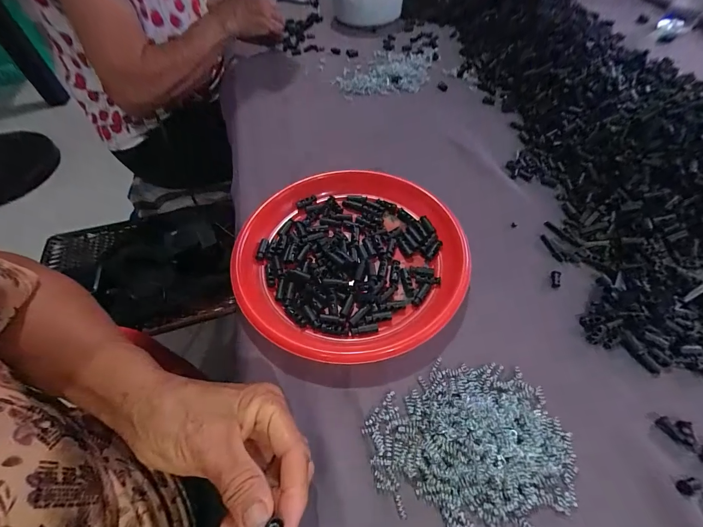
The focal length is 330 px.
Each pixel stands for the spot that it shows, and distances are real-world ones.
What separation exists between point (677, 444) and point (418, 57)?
0.640 m

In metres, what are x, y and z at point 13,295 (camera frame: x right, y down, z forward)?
(-0.247, 0.024, 0.238)

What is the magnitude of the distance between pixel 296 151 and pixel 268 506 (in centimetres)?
58.9

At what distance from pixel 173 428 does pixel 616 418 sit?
12.31 inches

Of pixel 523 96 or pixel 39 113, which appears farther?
pixel 39 113

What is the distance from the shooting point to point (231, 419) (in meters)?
0.198

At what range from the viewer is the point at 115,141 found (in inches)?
24.23

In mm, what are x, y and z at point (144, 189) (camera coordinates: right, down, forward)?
(-462, -166, 731)

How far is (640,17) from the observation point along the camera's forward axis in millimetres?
656

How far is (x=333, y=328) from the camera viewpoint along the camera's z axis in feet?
0.969

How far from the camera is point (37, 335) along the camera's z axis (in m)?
0.241

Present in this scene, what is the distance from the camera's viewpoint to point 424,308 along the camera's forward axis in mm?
305

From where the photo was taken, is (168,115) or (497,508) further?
(168,115)

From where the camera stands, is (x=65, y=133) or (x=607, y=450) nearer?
(x=607, y=450)

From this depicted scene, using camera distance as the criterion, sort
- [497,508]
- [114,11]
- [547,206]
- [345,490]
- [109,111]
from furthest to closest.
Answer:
1. [109,111]
2. [114,11]
3. [547,206]
4. [345,490]
5. [497,508]

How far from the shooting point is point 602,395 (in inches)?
10.29

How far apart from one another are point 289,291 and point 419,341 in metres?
0.131

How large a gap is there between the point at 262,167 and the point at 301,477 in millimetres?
617

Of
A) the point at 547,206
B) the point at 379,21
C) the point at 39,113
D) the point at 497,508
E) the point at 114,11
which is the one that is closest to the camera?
the point at 497,508

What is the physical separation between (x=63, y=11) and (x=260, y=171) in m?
0.352

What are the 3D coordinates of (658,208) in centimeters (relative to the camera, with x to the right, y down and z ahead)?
(31.8, -5.7, 33.9)

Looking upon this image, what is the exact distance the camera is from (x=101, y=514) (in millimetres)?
214

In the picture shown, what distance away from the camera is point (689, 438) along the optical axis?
0.784 feet
